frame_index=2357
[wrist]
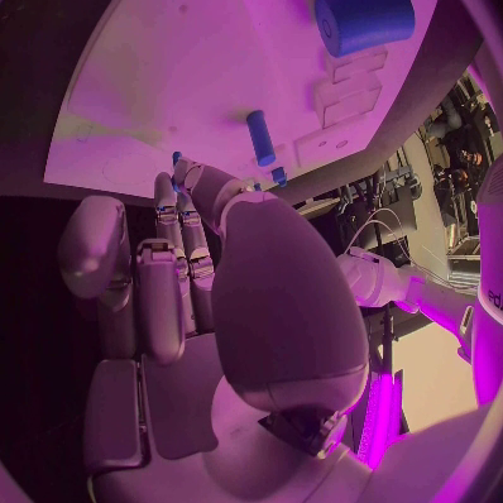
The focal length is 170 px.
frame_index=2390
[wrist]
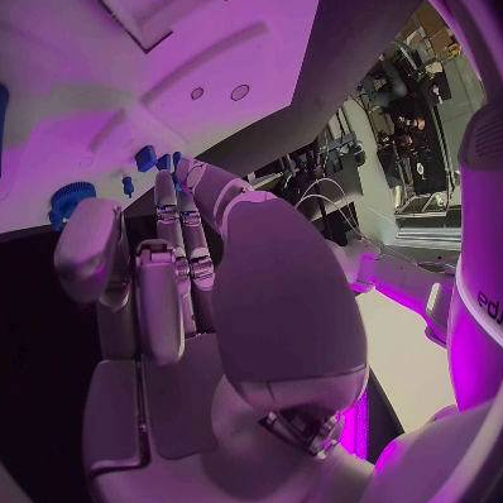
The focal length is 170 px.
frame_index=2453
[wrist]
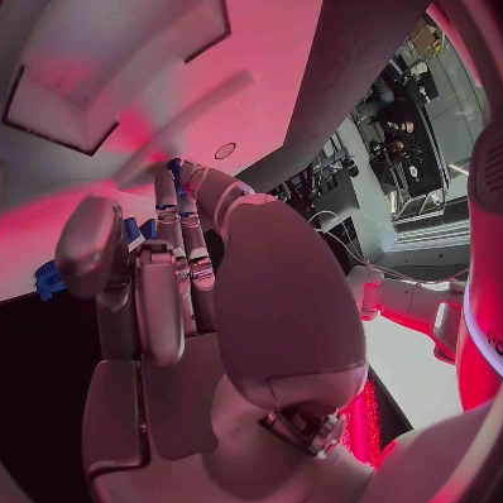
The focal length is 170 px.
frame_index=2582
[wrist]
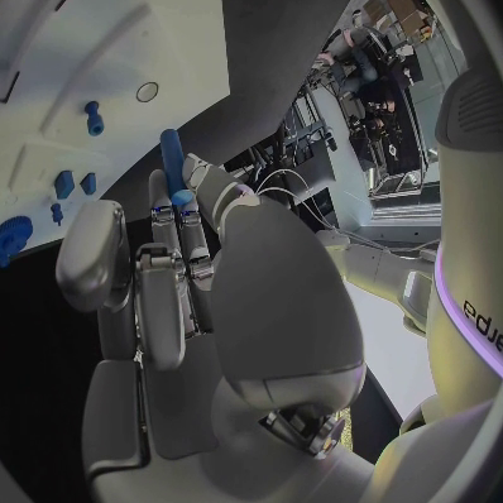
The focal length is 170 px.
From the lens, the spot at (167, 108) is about 14.6 centimeters away.
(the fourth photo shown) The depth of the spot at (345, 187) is 301.1 centimeters.
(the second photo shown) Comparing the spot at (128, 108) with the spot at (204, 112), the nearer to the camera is the spot at (128, 108).
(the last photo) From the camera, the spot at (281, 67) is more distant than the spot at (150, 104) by 8.0 centimeters.
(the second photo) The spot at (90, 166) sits 11.7 centimeters from the camera.
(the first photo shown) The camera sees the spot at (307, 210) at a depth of 185.6 centimeters.
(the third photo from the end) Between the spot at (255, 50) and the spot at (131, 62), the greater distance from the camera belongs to the spot at (255, 50).
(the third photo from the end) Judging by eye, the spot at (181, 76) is 9.5 centimeters from the camera.
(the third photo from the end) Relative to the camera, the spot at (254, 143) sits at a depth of 35.0 centimeters.
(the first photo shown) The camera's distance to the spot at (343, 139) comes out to 23.5 centimeters.
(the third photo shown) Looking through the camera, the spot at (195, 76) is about 6.3 centimeters away.
